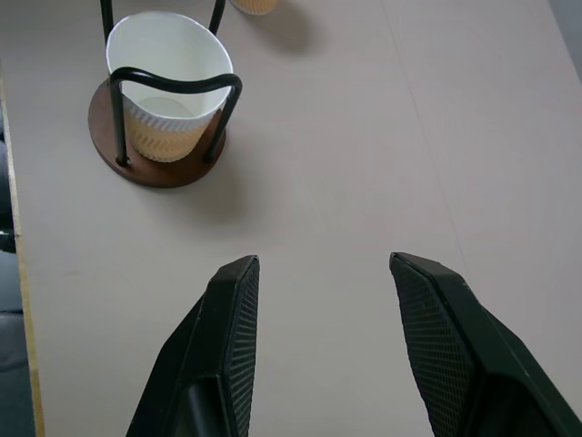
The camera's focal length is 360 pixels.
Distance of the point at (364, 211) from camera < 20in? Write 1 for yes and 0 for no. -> 1
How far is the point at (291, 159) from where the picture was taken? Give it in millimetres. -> 331mm
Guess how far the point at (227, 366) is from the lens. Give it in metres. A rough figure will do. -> 0.06m
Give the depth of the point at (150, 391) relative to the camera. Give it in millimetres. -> 60mm
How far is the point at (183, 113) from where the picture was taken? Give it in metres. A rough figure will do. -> 0.30m
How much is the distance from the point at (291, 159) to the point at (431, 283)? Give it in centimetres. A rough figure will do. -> 26cm
